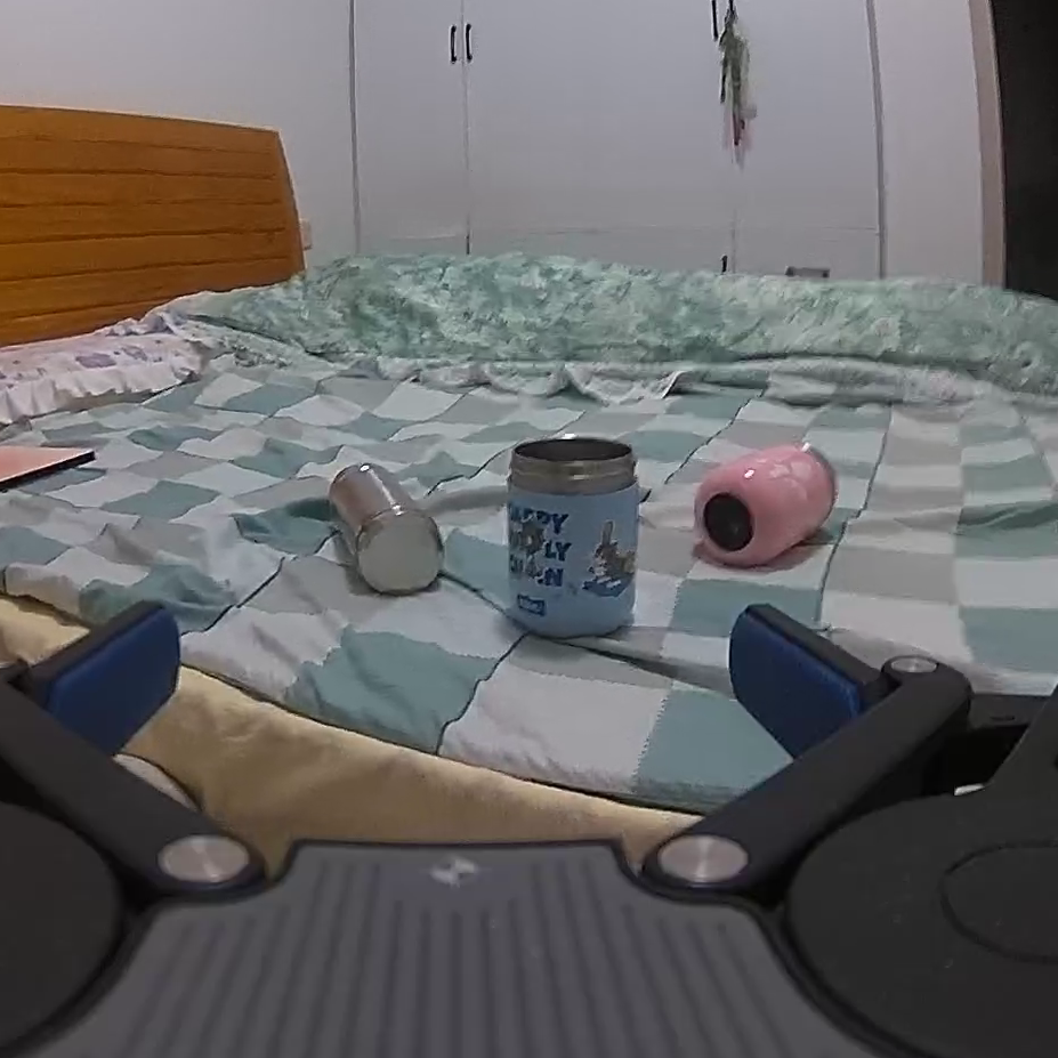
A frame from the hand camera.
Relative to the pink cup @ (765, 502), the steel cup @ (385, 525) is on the left in the image.
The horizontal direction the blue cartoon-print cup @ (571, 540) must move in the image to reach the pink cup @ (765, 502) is right.
